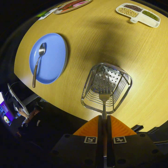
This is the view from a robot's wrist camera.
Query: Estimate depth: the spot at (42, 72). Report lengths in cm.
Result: 29.7 cm.
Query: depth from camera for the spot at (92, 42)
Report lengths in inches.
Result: 7.7 in.
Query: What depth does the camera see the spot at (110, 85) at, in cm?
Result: 20.6 cm.
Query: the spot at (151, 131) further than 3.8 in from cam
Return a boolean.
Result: True
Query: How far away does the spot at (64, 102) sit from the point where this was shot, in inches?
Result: 12.8 in.
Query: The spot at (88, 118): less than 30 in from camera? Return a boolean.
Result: True
